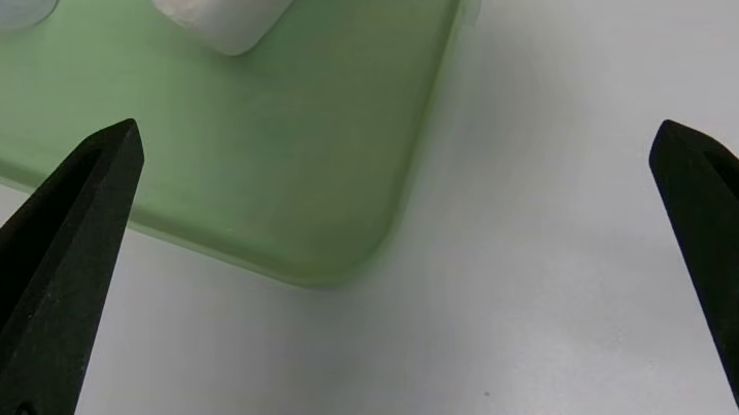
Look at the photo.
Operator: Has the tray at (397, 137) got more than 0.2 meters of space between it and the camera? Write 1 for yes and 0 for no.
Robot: 1
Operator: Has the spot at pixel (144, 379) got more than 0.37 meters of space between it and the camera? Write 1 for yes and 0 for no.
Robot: 0
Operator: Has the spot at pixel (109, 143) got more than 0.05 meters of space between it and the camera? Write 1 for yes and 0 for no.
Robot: 1
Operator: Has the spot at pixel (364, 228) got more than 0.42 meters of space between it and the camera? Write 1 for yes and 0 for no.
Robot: 0
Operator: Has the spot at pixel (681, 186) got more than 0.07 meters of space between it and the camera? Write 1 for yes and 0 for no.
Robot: 1
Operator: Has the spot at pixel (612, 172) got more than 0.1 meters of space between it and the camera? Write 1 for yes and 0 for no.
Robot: 1
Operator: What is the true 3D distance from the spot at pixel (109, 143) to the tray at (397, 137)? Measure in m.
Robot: around 0.153 meters
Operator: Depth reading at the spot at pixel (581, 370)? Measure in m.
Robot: around 0.244 meters
